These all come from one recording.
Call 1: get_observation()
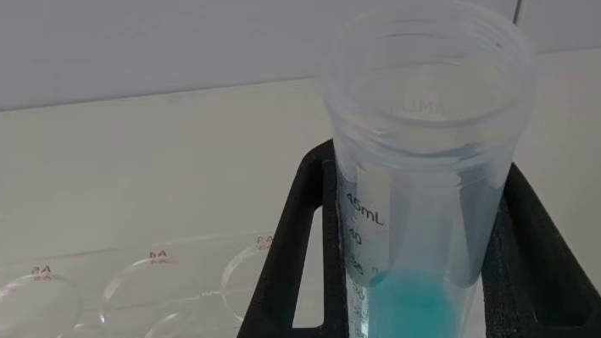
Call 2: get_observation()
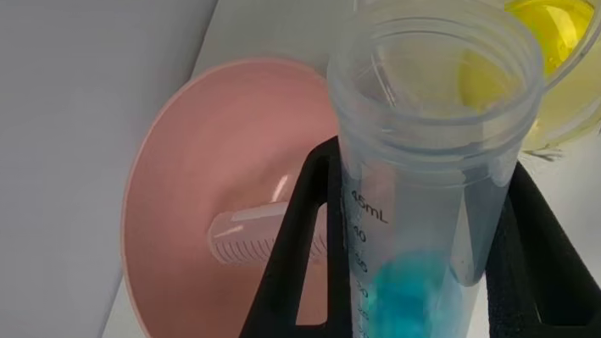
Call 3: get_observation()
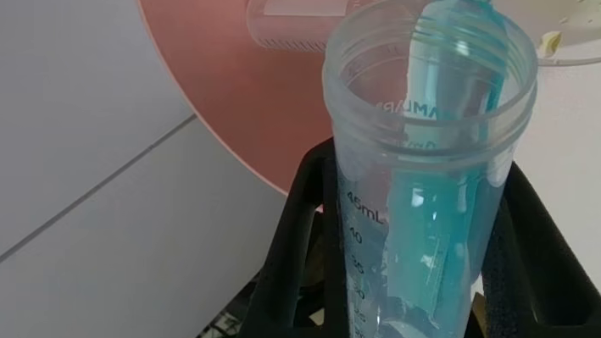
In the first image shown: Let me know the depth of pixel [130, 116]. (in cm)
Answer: Approximately 35.7 centimetres.
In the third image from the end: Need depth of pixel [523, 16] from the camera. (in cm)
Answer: Roughly 35.2 centimetres.
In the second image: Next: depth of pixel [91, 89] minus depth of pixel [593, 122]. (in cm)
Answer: About 9.0 centimetres further away.
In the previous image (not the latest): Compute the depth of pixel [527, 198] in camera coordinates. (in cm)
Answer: About 9.8 centimetres.
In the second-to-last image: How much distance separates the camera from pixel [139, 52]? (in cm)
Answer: Pixel [139, 52] sits about 33.5 centimetres away.
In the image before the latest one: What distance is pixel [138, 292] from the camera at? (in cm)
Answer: I'd say 27.4 centimetres.
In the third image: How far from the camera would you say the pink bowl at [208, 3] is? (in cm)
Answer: Its depth is about 25.6 centimetres.
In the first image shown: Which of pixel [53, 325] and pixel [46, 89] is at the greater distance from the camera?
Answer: Pixel [46, 89] is deeper.
